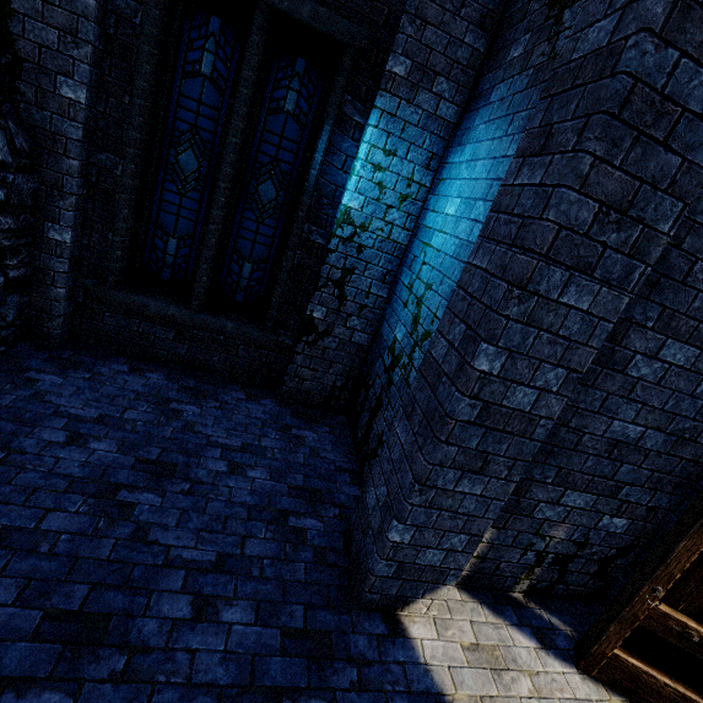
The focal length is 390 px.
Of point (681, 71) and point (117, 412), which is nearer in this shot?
point (681, 71)

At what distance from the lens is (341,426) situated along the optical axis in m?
5.69

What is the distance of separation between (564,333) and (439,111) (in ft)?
11.2

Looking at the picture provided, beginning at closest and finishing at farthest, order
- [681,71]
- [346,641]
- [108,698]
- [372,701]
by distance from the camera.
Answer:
[681,71], [108,698], [372,701], [346,641]

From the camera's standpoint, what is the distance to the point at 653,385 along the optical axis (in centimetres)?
306

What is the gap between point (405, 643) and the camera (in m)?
3.09

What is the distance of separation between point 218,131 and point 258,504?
4410 mm

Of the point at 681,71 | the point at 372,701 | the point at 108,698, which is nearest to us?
the point at 681,71

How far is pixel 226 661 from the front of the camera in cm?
259

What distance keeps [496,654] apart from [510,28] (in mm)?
6017

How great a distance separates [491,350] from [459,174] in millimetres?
2781

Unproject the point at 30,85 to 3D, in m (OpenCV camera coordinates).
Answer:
(-3.21, -2.67, 4.05)

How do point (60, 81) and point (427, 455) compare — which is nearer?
point (427, 455)

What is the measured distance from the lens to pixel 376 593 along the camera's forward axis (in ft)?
10.4

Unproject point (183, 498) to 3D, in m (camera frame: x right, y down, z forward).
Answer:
(-1.52, 1.34, 3.65)

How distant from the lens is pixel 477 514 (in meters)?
2.97

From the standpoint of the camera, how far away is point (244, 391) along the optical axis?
5653 mm

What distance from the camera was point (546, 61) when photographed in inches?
126

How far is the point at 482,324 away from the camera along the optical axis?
8.17ft

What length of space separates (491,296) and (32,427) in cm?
426

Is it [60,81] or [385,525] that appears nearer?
[385,525]

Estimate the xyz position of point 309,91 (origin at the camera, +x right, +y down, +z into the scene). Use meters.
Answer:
(-0.50, -3.21, 4.86)

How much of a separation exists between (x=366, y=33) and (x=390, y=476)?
464 cm
